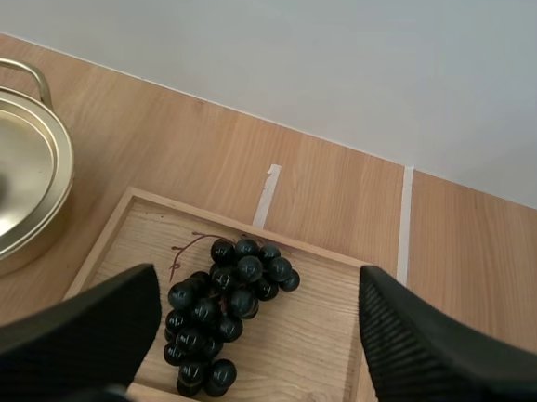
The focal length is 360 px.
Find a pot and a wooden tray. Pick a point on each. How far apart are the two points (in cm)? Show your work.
Pot: pixel (35, 146), depth ≈ 29.9 cm
Wooden tray: pixel (298, 351), depth ≈ 32.4 cm
Offset across the image ≈ 28.7 cm
Depth offset = 32.4 - 29.9 = 2.5 cm
Straight-line distance = sqrt(offset across the image^2 + depth offset^2) = sqrt(28.7^2 + 2.5^2) = 28.8 cm
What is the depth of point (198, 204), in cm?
38.0
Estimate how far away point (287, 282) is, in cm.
31.9
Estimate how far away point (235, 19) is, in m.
0.341
